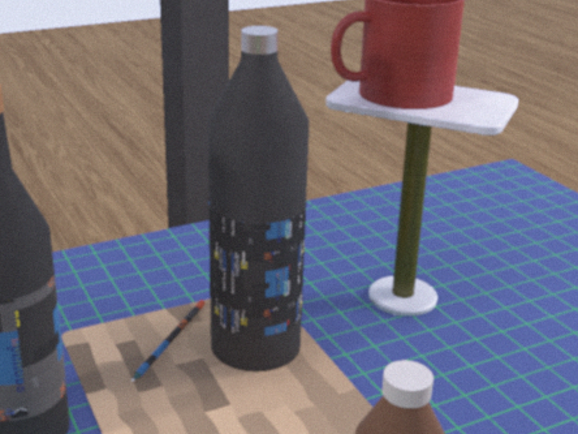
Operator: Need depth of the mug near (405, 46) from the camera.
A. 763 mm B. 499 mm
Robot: A. 763 mm
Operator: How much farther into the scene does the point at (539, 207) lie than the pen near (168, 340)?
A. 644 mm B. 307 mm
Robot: B. 307 mm
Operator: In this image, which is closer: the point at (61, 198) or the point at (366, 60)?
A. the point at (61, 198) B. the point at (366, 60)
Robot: B. the point at (366, 60)
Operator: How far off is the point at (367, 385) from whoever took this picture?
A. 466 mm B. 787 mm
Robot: B. 787 mm
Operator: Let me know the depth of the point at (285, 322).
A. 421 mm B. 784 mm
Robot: B. 784 mm
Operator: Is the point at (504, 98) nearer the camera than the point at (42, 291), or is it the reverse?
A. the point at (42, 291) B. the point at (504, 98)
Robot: A. the point at (42, 291)
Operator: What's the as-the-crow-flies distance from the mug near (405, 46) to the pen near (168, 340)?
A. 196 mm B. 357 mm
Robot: B. 357 mm
